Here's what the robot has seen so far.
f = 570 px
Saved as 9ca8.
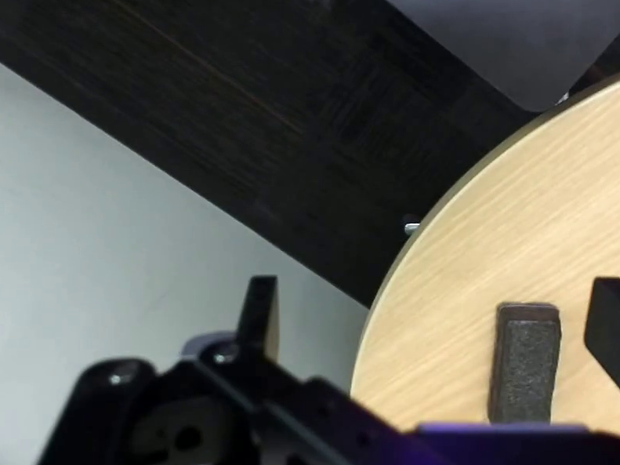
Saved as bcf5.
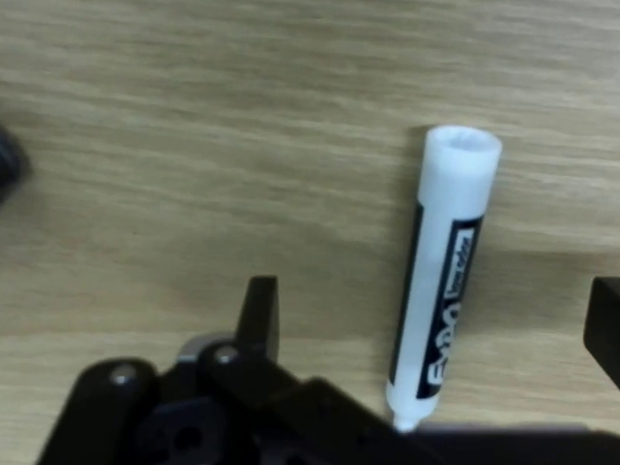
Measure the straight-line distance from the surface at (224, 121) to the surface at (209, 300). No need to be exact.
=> About 6 cm.
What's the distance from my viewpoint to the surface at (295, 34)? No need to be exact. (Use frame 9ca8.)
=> About 117 cm.
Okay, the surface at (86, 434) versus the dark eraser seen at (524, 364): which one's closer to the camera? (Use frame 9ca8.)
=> The surface at (86, 434).
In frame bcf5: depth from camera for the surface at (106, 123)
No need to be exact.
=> About 15 cm.
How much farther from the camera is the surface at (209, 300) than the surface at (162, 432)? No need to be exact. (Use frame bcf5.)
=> About 7 cm.
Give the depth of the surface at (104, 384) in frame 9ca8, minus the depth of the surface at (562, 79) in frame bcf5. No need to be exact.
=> -4 cm.
